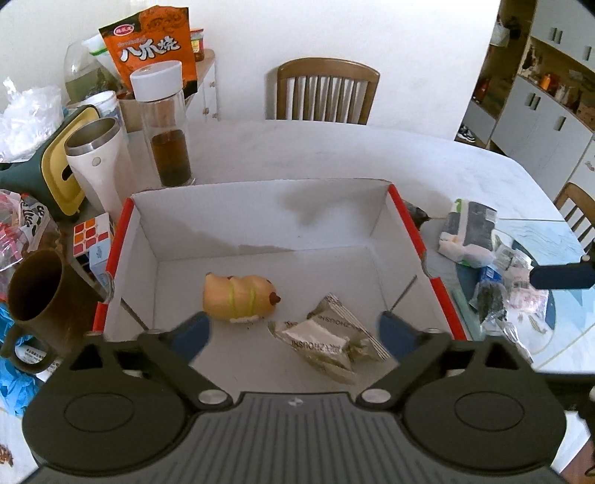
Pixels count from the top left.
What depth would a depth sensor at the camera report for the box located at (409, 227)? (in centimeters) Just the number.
25.3

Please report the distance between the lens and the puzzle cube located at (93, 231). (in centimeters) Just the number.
27.4

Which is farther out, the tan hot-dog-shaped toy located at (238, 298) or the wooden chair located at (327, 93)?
wooden chair

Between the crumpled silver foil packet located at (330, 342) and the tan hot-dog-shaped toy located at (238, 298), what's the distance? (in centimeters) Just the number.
9.4

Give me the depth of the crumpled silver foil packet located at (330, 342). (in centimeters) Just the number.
23.2

